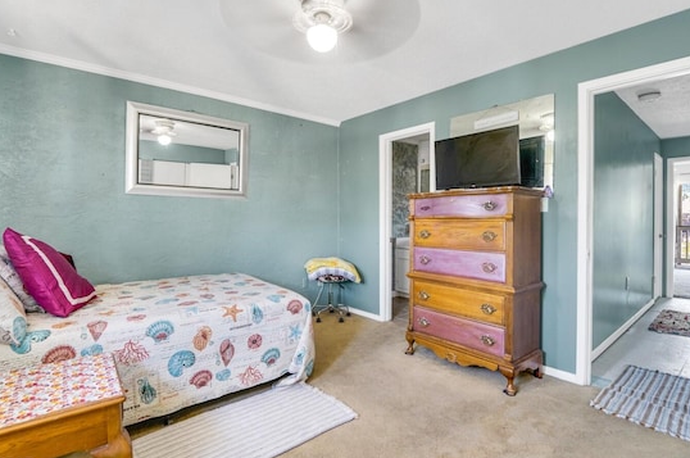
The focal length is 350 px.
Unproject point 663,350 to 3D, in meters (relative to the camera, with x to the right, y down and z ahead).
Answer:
(2.95, 1.12, 3.15)

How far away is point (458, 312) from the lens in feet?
8.69

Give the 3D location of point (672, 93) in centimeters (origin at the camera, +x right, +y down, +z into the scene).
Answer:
(321, -133, 325)

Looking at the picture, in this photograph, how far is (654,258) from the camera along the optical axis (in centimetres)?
495

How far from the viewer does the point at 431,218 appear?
2835 mm

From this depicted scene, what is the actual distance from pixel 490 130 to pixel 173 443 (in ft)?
9.96

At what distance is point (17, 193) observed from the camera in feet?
8.79

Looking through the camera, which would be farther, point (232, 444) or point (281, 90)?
point (281, 90)

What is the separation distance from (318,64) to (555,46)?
71.3 inches

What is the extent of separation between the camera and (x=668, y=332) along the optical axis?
11.9 ft

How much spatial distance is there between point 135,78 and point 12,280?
6.51ft

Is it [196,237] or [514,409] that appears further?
[196,237]

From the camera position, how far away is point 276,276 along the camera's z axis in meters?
4.05

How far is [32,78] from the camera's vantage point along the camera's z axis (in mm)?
2710

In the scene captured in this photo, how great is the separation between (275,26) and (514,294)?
2.40 m

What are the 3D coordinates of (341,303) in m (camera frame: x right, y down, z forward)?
(-0.03, 0.97, 4.58)

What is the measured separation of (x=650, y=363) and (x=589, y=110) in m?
2.19

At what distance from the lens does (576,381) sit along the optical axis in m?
2.51

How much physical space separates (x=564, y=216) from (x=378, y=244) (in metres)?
1.99

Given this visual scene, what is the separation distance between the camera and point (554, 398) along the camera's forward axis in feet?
7.60

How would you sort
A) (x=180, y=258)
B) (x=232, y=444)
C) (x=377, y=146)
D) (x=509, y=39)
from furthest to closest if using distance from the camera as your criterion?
(x=377, y=146) > (x=180, y=258) > (x=509, y=39) > (x=232, y=444)

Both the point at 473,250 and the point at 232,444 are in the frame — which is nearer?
the point at 232,444

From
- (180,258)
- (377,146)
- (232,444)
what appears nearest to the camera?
(232,444)
